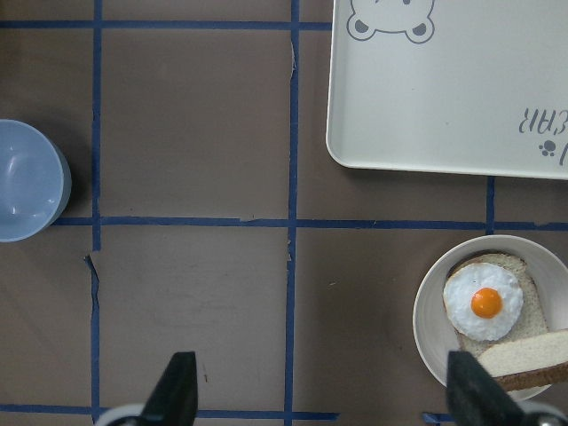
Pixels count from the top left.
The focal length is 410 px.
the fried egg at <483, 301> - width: 4 in
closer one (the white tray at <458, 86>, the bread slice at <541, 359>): The bread slice
